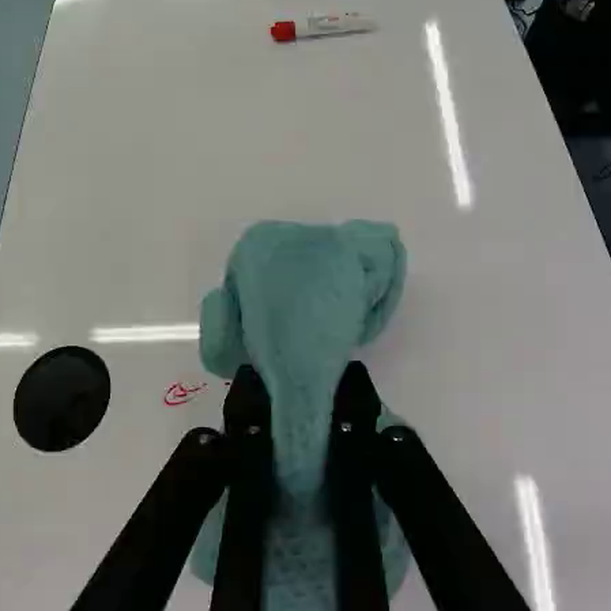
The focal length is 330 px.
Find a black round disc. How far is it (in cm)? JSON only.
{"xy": [61, 398], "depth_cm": 28.6}
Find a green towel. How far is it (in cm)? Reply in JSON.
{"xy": [305, 285], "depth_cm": 13.3}
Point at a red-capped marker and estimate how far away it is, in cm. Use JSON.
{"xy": [319, 26], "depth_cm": 38.1}
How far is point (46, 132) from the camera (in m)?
0.376
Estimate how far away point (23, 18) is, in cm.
162.8
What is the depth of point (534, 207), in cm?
31.0
